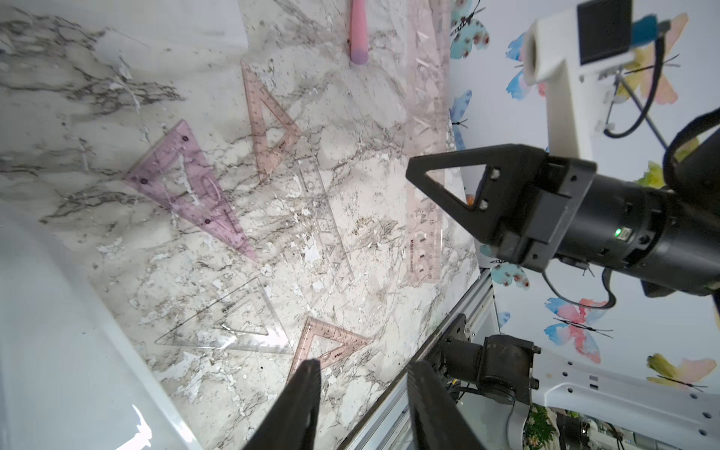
Prompt: find the forward offset of the pink set square seen at [269, 128] from the fingertips along the gripper's pointing direction
Response: Around 23 cm to go.

Prompt: Can you confirm the jaws are lined up with the pink set square seen at [269, 128] to within 5 cm?
Response: No.

Prompt: distance gripper fingertips→the purple set square seen at [187, 186]?
Response: About 21 cm.

